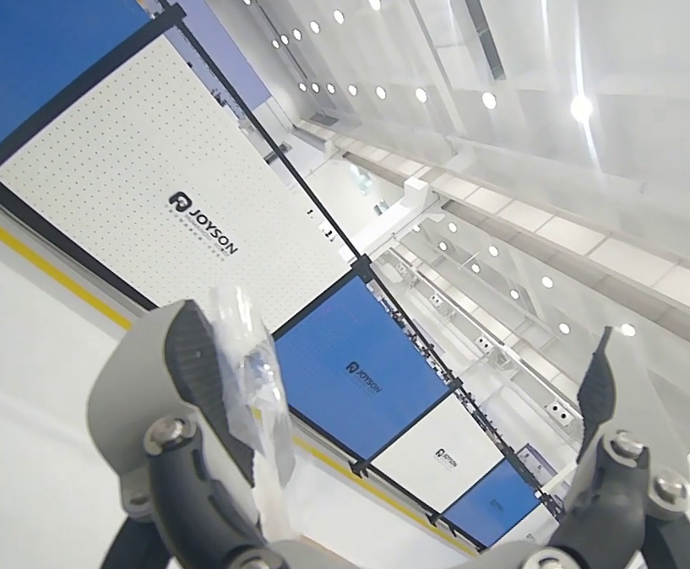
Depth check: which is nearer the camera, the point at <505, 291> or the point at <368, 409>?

point at <368, 409>

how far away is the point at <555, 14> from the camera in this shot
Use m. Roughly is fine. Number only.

7.8

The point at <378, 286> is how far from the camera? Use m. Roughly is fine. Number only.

2.7

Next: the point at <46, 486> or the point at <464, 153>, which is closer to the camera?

point at <46, 486>

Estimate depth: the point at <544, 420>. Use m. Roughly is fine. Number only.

10.2

